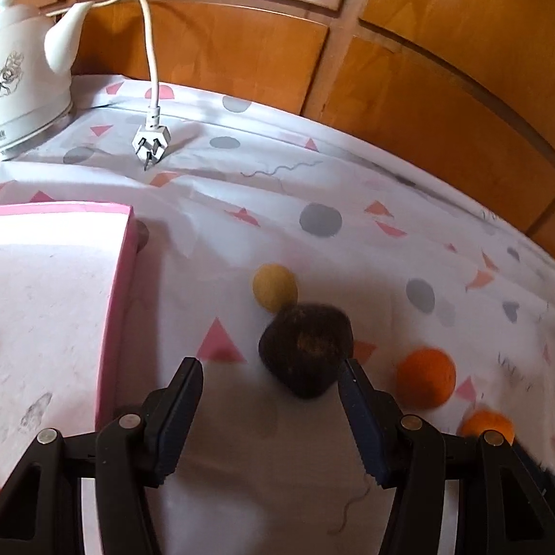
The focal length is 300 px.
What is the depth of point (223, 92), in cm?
29.6
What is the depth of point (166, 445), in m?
0.070
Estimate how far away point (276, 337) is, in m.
0.142
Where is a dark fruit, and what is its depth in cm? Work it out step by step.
Position in the image: (304, 355)
Edges: (276, 378), (343, 311)
Span in pixels = sqrt((343 - 276)**2 + (378 - 311)**2) = 95 px
Real span ~ 4.8 cm
Distance = focal length * real span / span in pixels = 300 * 4.8 / 95 = 15.2 cm
